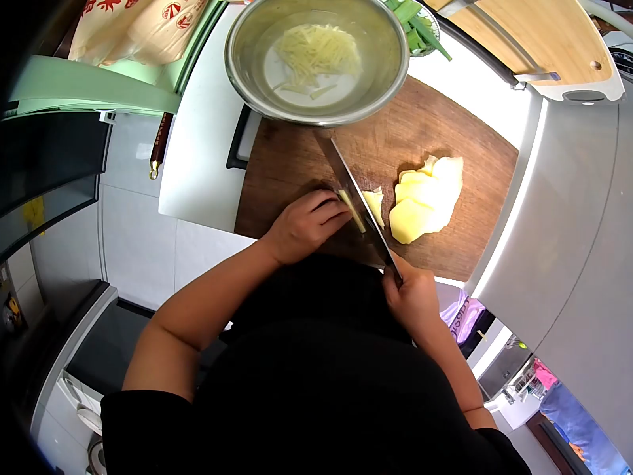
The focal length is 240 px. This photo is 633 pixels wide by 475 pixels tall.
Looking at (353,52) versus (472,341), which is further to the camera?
(472,341)

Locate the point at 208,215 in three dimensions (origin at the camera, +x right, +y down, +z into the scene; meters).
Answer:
(-0.161, -0.032, 0.335)

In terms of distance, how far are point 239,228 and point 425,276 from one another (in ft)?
0.837

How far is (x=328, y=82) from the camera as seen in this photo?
268mm

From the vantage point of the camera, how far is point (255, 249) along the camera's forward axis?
31.6 centimetres

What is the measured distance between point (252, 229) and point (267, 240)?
35 mm

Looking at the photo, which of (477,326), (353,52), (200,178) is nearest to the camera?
(353,52)

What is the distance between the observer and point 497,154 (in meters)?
0.328

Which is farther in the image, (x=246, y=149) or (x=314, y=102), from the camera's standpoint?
(x=246, y=149)

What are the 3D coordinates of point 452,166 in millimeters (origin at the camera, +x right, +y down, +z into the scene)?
(188, -102, 294)

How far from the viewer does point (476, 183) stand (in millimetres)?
344

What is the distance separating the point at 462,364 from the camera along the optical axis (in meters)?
0.251

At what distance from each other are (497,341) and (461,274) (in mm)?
1435

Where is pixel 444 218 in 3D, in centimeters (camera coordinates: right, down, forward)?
(18.6, -3.0, 32.1)

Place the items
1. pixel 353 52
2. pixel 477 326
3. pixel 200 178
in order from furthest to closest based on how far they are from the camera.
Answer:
pixel 477 326, pixel 200 178, pixel 353 52

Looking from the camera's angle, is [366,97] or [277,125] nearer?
[366,97]

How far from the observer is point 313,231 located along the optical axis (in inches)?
11.24

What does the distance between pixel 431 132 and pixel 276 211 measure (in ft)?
0.830

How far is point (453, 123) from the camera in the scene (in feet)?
1.002

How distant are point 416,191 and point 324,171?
0.414 ft

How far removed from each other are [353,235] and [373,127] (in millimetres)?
160

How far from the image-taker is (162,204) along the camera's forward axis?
1.105ft

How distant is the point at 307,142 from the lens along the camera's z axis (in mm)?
300
